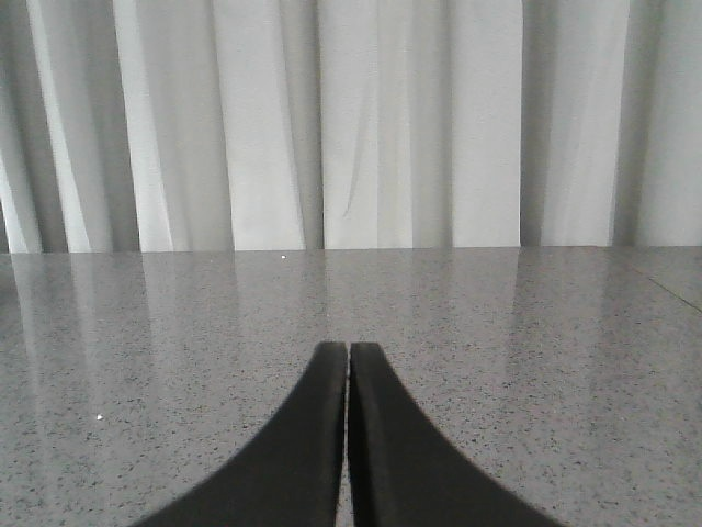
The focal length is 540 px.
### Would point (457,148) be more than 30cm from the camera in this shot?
Yes

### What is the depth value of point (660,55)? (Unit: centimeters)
Approx. 68.3cm

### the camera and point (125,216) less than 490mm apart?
No

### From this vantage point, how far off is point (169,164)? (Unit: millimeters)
Approx. 758mm

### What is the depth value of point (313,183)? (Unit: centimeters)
Approx. 75.8cm

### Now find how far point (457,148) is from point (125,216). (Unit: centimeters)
Approx. 48.1cm

